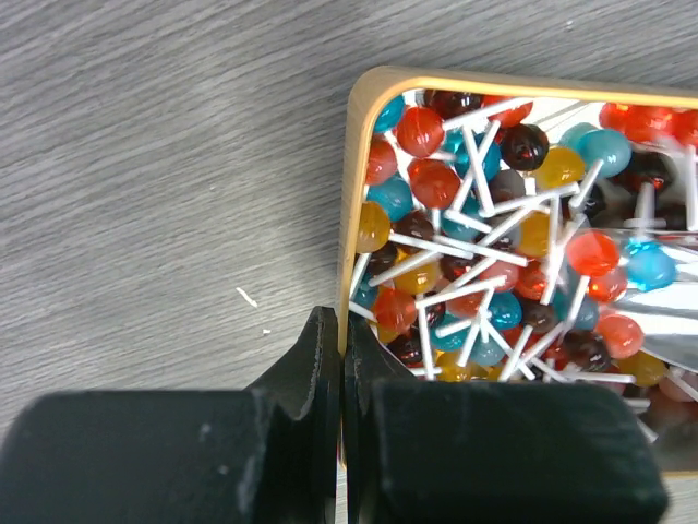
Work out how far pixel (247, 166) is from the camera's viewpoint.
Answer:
About 5.8in.
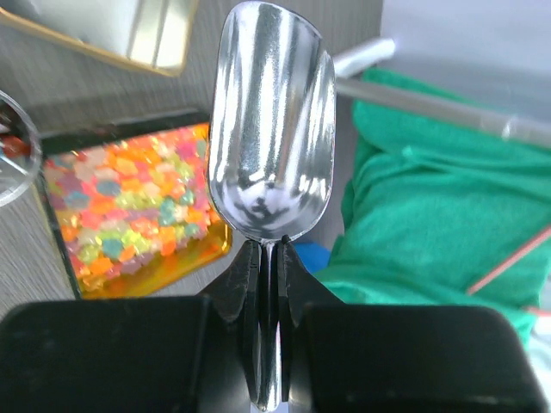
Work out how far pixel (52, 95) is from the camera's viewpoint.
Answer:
About 10.4in.
